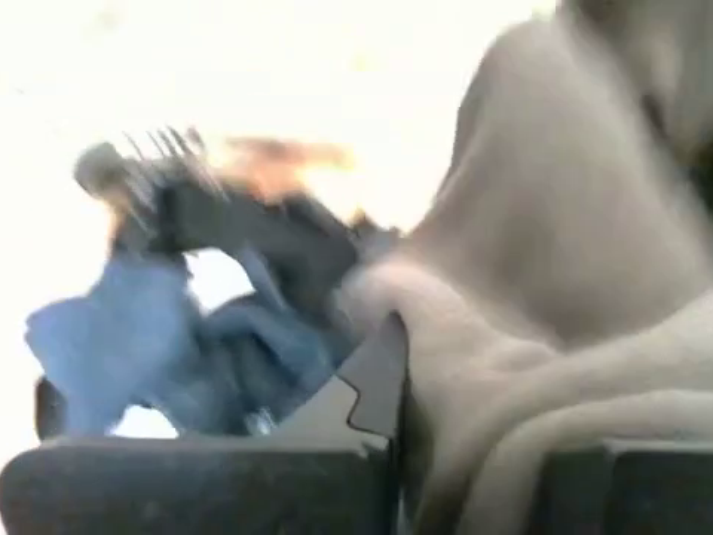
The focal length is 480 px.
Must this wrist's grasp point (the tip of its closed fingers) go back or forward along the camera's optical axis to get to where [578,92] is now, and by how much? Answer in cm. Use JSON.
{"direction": "forward", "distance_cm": 3.4}

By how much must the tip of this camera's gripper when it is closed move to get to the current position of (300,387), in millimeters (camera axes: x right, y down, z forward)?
(-40, 41, 132)

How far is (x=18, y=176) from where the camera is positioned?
41.9cm

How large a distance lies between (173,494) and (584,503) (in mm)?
34

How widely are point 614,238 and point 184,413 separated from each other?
0.197 meters

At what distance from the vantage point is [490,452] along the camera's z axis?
0.205 feet

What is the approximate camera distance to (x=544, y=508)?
0.157 ft

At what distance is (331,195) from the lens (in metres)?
0.387

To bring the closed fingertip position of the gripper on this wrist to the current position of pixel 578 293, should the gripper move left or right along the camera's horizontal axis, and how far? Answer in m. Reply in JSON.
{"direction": "right", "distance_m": 0.045}

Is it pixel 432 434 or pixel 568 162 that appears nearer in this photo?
pixel 432 434

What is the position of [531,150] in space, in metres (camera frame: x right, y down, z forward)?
(0.051, -0.034, 0.141)

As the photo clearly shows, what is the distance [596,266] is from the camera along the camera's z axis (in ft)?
0.411

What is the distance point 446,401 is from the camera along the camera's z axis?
7.7 cm

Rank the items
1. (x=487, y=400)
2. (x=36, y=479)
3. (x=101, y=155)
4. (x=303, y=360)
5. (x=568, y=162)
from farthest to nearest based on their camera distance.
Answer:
(x=101, y=155)
(x=303, y=360)
(x=568, y=162)
(x=487, y=400)
(x=36, y=479)

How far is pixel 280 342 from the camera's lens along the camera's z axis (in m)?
0.243

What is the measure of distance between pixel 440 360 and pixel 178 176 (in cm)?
32.4

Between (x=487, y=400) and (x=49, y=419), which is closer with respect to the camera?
(x=487, y=400)

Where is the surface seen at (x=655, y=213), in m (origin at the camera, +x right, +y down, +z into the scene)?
(0.079, -0.014, 0.125)

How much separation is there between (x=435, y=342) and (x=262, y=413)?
16.7cm

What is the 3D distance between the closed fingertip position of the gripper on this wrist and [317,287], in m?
0.186

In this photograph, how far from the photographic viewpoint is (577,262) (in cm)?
12.7

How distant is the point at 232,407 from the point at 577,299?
0.564 feet

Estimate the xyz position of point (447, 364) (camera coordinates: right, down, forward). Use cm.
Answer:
(1.6, 1.6, 8.2)

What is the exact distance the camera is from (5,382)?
334 millimetres

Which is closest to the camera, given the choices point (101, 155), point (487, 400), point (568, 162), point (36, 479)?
point (36, 479)

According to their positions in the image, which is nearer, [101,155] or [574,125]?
[574,125]
